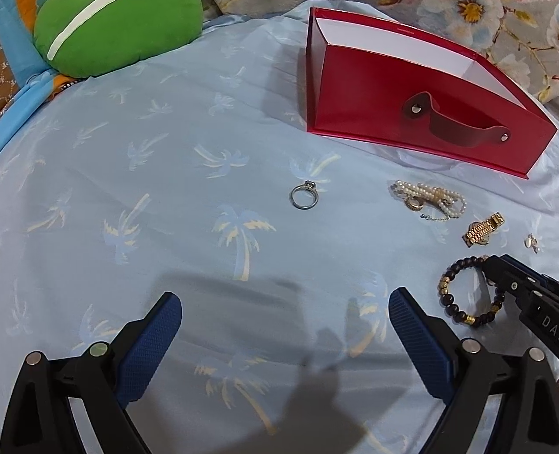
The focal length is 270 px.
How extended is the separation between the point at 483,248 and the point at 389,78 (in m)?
0.17

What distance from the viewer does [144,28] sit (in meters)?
0.34

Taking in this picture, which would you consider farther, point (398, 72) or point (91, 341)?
point (398, 72)

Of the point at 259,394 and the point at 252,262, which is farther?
the point at 252,262

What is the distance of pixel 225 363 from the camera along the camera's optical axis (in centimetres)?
12.9

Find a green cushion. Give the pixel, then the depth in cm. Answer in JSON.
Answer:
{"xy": [117, 15], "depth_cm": 29.2}

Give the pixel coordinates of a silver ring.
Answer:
[303,197]

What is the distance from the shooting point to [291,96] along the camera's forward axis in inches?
11.38

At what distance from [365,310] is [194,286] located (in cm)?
10.5

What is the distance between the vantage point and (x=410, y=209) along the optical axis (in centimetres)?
20.0

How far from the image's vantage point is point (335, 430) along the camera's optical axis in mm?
110

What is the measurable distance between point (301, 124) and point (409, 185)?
122 millimetres

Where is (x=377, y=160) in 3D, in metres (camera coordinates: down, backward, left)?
(-0.058, -0.220, -0.087)

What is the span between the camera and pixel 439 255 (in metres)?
0.18

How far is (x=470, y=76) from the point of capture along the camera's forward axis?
13.83 inches

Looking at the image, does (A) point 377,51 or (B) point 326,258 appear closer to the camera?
(B) point 326,258

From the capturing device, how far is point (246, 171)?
8.32 inches

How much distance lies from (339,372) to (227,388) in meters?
0.06

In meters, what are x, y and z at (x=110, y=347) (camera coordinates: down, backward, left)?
(0.040, -0.068, 0.055)
